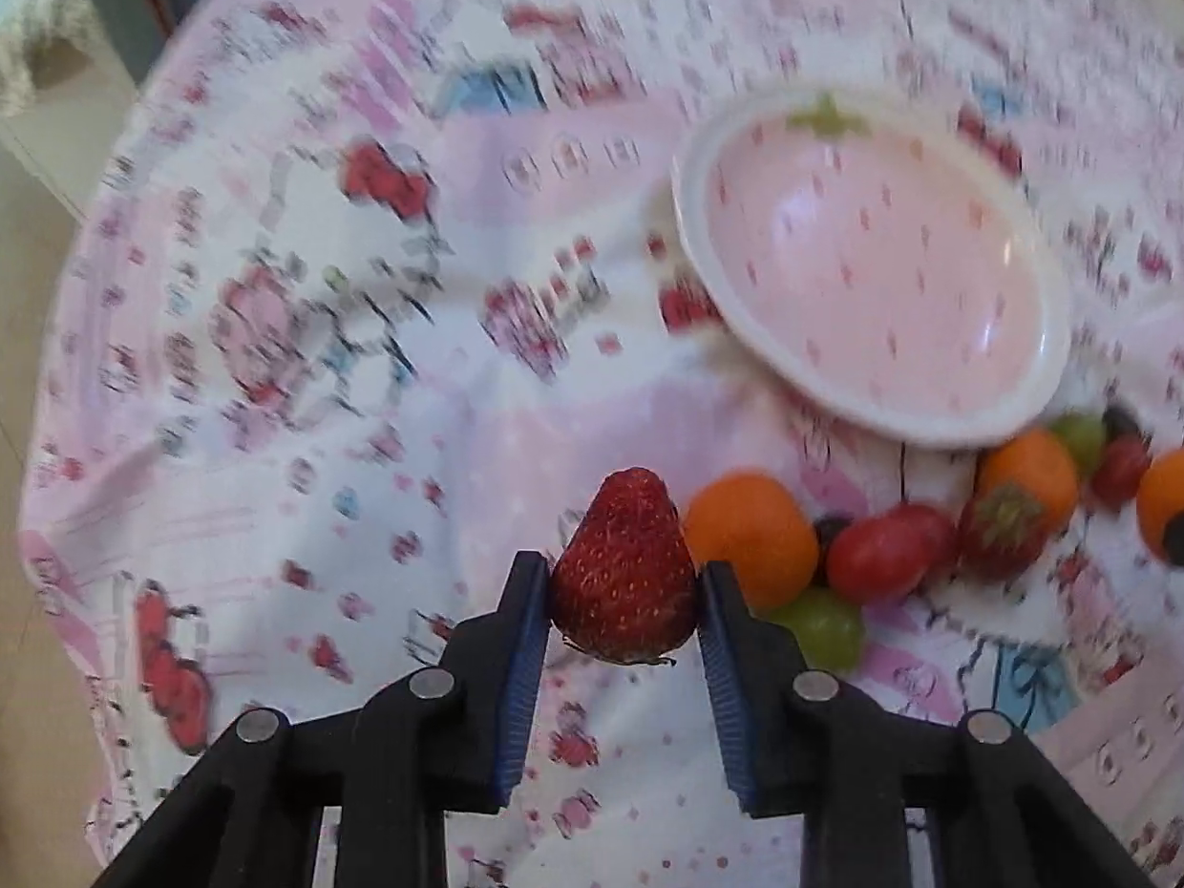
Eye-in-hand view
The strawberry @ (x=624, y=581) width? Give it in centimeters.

2.7 centimeters.

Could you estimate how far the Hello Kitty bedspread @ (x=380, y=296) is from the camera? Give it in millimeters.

209 millimeters.

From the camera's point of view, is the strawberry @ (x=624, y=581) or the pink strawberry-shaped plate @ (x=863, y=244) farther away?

The pink strawberry-shaped plate.

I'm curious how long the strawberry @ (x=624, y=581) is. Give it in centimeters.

3.9 centimeters.

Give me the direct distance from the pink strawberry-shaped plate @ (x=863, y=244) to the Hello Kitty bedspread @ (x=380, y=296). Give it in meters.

0.213 meters.

